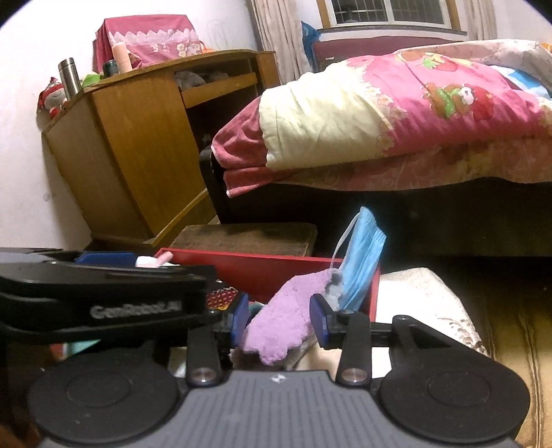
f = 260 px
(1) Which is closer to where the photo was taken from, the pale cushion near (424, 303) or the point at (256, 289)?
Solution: The pale cushion near (424, 303)
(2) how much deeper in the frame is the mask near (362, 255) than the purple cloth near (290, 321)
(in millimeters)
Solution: 41 mm
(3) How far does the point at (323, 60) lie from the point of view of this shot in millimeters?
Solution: 1999 mm
